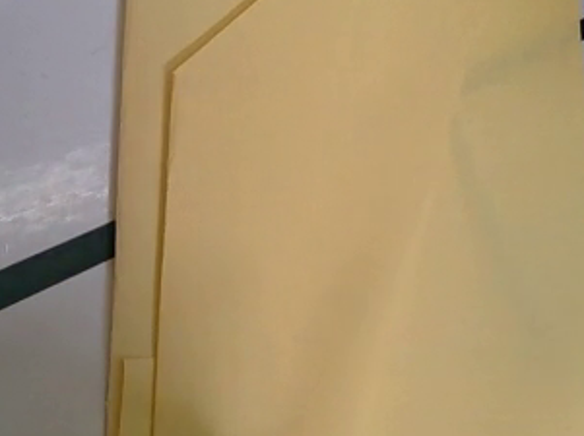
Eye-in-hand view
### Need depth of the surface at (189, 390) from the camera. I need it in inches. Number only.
3.6

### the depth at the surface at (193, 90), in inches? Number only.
3.7

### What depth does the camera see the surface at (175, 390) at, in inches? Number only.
3.6

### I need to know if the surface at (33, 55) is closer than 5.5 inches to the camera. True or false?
true

